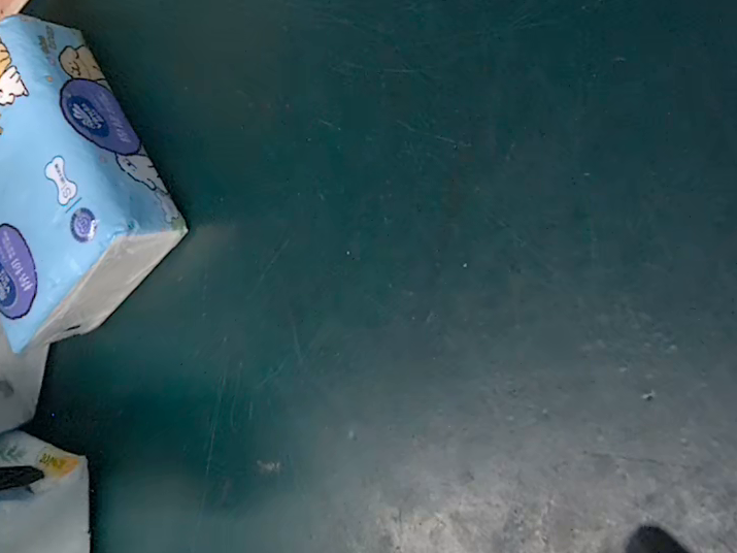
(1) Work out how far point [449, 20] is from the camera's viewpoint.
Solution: around 0.285 metres
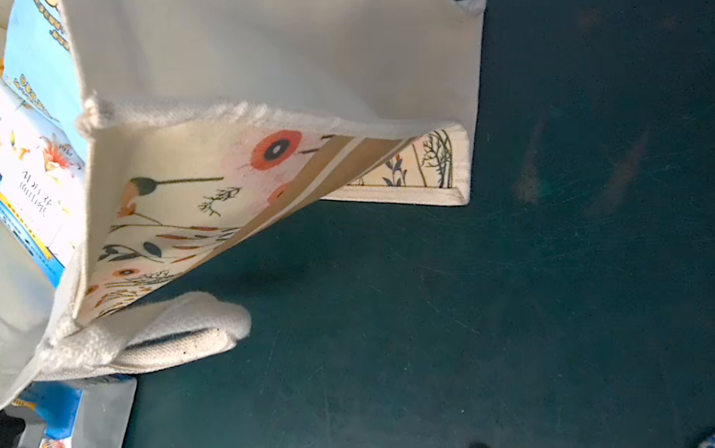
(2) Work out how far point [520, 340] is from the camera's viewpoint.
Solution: around 0.327 metres
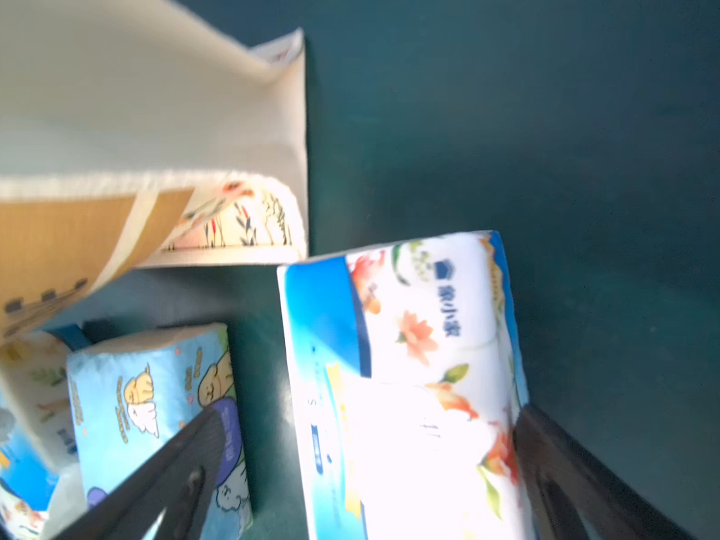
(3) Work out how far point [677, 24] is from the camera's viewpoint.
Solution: around 0.127 metres
